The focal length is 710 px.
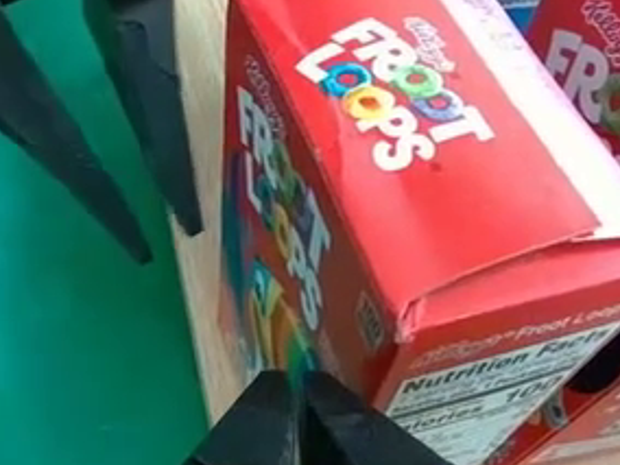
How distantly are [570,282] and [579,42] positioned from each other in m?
0.071

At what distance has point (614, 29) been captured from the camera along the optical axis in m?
0.136

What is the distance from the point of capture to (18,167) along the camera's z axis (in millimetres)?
297

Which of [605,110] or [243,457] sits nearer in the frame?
[243,457]

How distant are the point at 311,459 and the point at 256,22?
0.066m

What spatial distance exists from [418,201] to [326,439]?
32mm

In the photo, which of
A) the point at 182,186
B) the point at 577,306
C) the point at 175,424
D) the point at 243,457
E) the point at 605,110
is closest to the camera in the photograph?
the point at 243,457

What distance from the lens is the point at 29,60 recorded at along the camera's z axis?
0.507 feet

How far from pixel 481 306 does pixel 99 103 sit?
272 mm

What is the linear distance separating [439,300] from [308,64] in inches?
1.63

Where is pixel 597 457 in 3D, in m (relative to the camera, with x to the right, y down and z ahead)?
(0.082, 0.065, 0.208)

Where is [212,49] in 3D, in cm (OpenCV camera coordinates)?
(-4.0, -7.3, 28.8)

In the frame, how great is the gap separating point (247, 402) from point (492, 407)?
4.7 centimetres

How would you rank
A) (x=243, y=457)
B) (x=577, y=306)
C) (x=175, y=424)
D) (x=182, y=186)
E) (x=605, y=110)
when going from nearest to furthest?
(x=243, y=457), (x=577, y=306), (x=605, y=110), (x=182, y=186), (x=175, y=424)

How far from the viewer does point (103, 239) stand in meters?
0.280

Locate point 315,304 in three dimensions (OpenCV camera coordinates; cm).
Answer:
(0.1, 1.1, 11.3)

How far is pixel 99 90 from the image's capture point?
0.329 meters

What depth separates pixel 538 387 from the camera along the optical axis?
0.118 meters

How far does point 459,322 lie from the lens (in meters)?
0.088

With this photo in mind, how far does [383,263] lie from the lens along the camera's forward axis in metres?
0.089

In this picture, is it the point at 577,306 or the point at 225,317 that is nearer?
the point at 577,306

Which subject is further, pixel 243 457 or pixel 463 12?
pixel 463 12

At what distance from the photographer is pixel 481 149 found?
0.099 metres
